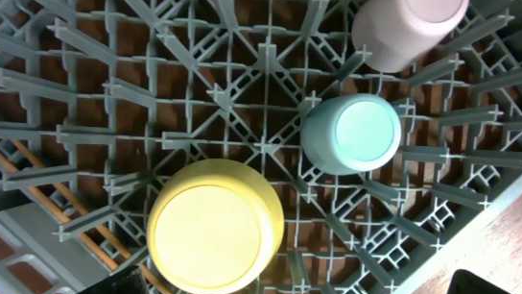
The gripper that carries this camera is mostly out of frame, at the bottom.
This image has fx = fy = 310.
Question: With 8 cm more along my pointing direction, would I still be short of the yellow bowl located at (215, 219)? Answer yes or no.
Answer: Yes

Question: Would the gripper have to move left or right to meet the yellow bowl?
Answer: Left

